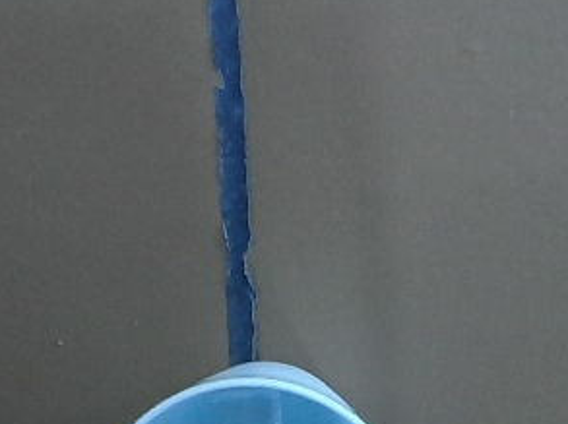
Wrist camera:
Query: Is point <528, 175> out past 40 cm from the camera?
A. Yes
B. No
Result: B. No
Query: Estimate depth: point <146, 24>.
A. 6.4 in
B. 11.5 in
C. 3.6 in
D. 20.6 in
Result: B. 11.5 in
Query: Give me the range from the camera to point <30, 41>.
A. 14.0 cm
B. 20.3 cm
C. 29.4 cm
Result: C. 29.4 cm
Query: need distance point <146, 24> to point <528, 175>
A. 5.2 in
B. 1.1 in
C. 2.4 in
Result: A. 5.2 in
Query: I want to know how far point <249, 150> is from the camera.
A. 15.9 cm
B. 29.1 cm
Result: B. 29.1 cm
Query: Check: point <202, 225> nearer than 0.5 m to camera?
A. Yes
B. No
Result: A. Yes
